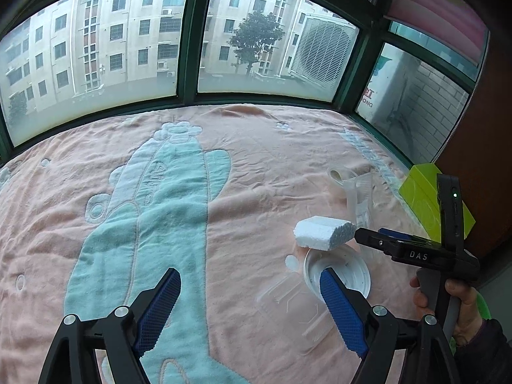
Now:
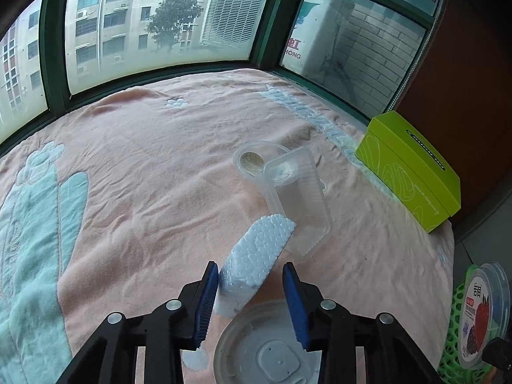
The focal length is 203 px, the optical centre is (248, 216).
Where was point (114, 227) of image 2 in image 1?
[254, 186]
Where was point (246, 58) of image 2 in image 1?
[330, 99]
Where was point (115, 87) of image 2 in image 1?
[234, 99]
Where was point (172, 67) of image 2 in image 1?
[276, 95]
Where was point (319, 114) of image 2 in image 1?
[379, 158]
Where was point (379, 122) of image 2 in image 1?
[417, 169]
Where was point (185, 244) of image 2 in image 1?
[296, 206]
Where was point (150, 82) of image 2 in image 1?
[260, 103]
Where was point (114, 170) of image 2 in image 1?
[250, 157]
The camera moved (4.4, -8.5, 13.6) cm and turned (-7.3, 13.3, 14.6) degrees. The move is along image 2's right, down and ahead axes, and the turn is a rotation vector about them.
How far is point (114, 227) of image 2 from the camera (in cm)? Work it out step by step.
Same point in image 1: (254, 186)
Lens distortion: too large to triangulate
Depth by eye: about 15.5 cm
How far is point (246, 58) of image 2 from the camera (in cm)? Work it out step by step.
Same point in image 1: (330, 99)
Lens distortion: too large to triangulate
Depth by eye: about 53.1 cm
